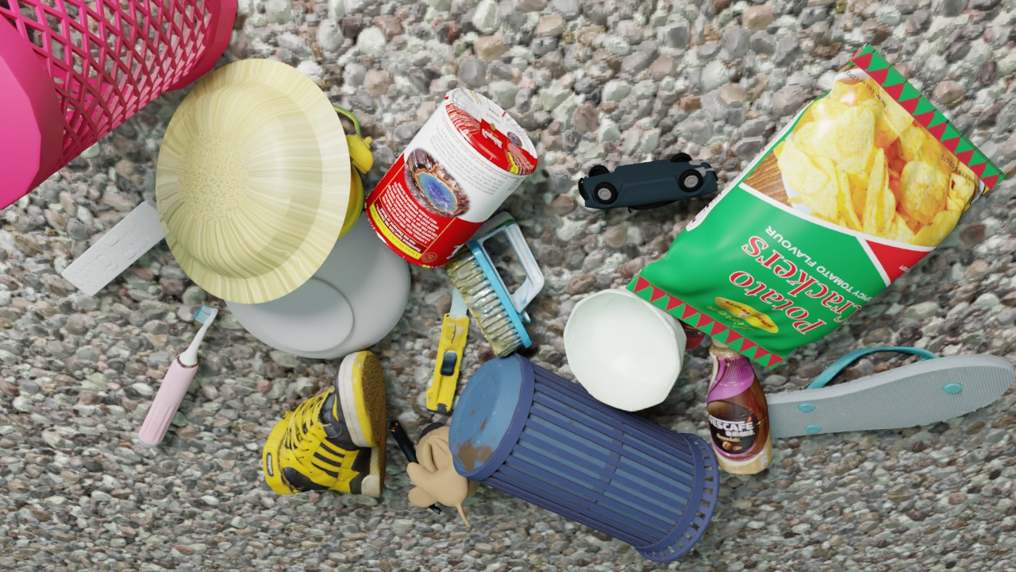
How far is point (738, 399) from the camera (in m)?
0.71
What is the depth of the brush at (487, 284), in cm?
66.8
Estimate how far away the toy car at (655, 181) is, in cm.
60.2
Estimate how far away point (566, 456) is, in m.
0.67
